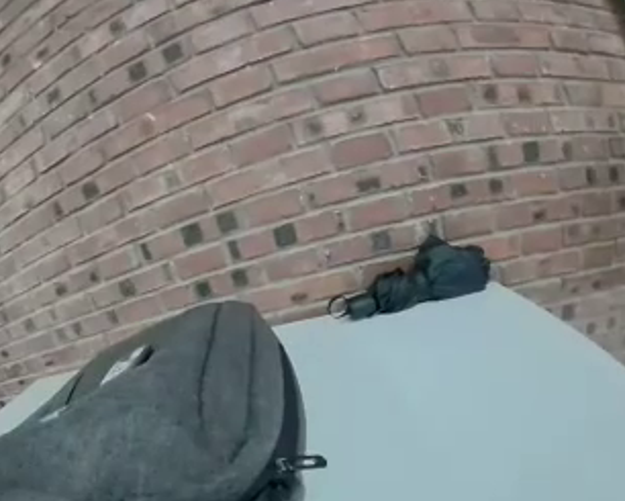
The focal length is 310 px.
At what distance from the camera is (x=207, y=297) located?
0.64 meters

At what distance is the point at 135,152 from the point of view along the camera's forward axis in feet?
1.91

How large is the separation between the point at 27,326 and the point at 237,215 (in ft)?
2.22

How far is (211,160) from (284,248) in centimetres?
22.5

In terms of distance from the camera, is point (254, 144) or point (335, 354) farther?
point (254, 144)

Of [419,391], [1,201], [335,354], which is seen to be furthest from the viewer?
[1,201]

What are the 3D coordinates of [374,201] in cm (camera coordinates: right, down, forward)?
(11.9, -9.4, 64.3)

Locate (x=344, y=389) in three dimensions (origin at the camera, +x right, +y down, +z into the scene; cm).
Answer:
(5.0, 18.0, 39.8)

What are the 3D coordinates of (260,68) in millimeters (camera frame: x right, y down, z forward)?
(-76, -346, 586)

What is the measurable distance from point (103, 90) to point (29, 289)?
53.4 centimetres

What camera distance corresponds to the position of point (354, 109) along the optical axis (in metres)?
0.61

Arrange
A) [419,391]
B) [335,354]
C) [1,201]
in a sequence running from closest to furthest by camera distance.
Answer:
1. [419,391]
2. [335,354]
3. [1,201]

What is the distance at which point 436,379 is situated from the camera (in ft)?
1.27

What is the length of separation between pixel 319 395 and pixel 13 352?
93.1 centimetres

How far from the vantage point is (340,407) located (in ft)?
1.19

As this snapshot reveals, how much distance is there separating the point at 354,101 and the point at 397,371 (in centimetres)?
47.6

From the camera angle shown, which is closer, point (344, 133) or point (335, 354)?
point (335, 354)

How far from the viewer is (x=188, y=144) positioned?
1.944 ft

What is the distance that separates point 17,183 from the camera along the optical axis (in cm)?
55.0

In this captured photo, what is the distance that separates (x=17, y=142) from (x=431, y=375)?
0.95m

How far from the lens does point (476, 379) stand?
1.219 ft

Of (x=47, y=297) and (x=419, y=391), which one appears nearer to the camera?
(x=419, y=391)

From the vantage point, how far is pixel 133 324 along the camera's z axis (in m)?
0.63
